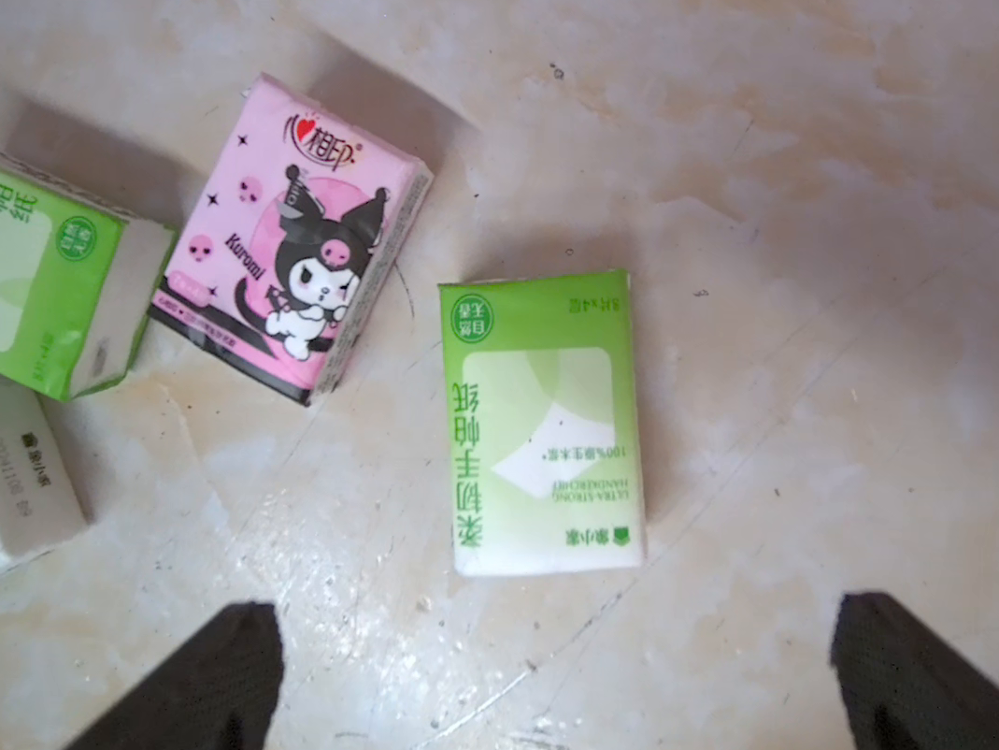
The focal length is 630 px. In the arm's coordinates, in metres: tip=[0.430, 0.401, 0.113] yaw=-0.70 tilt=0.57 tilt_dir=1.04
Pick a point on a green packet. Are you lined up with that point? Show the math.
Green packet: pixel (547, 473)
Spot straight below the gripper: (577, 533)
Error right in the picture ≈ -0.008 m
Error up in the picture ≈ 0.014 m
Picture right, in the arm's axes = (cos(yaw), sin(yaw)) = (cos(-0.70), sin(-0.70)) = (0.765, -0.644)
Picture up, in the arm's axes = (-sin(yaw), cos(yaw)) = (0.644, 0.765)
Move = error right × picture right + error up × picture up = -0.008 × (0.765, -0.644) + 0.014 × (0.644, 0.765) = (0.003, 0.016) m
Goal = tip + move = (0.430, 0.401) + (0.003, 0.016) = (0.433, 0.417) m
Distance to move = √(0.003² + 0.016²) = 0.016 m
Lined up (within 0.02 m)? 0.016 < 0.02, so yes
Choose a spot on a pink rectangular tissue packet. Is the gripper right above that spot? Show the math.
Pink rectangular tissue packet: pixel (292, 239)
Spot straight below the gripper: (577, 533)
Error right in the picture ≈ -0.078 m
Error up in the picture ≈ 0.071 m
Picture right, in the arm's axes = (cos(yaw), sin(yaw)) = (cos(-0.70), sin(-0.70)) = (0.765, -0.644)
Picture up, in the arm's axes = (-sin(yaw), cos(yaw)) = (0.644, 0.765)
Move = error right × picture right + error up × picture up = -0.078 × (0.765, -0.644) + 0.071 × (0.644, 0.765) = (-0.014, 0.105) m
Goal = tip + move = (0.430, 0.401) + (-0.014, 0.105) = (0.416, 0.506) m
Distance to move = √((-0.014)² + 0.105²) = 0.106 m
Lined up (within 0.02 m)? 0.106 ≥ 0.02, so no
